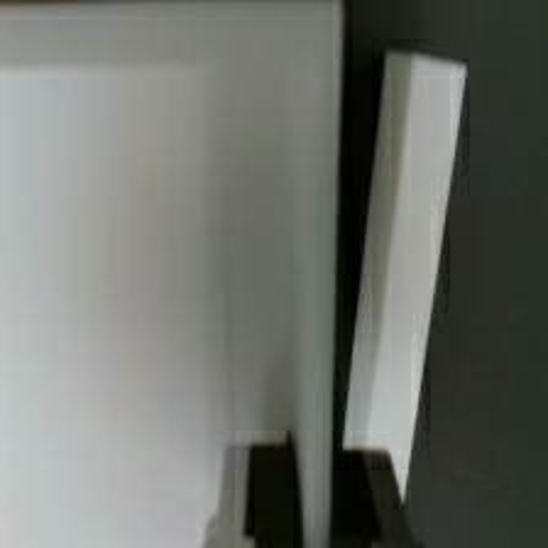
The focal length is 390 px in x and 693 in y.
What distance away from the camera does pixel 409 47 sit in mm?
169

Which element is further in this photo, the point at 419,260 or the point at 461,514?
the point at 461,514

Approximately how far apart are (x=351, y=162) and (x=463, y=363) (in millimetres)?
98

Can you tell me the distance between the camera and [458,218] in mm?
186

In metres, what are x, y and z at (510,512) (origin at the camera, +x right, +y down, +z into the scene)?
(0.132, 0.078, 0.220)

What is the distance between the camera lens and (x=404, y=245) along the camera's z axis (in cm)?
15.6

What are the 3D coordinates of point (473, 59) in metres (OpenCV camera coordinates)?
(0.087, -0.053, 0.173)

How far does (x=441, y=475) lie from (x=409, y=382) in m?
0.065

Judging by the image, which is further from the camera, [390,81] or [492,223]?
[492,223]

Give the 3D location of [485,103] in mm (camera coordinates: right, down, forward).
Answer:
(95, -43, 177)

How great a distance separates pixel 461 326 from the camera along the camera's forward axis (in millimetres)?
196

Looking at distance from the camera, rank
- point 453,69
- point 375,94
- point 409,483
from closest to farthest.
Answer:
point 453,69, point 375,94, point 409,483

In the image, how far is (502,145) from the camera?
0.595ft

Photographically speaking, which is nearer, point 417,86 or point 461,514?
point 417,86

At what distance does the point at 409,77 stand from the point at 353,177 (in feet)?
0.095

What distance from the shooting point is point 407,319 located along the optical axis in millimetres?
162

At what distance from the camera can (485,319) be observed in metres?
0.197

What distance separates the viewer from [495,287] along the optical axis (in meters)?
0.194

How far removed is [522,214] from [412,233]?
0.241ft

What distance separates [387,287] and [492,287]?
2.82 inches

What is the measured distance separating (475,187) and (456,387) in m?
0.060

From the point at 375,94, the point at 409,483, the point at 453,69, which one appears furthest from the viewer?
the point at 409,483

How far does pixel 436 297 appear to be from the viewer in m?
0.192
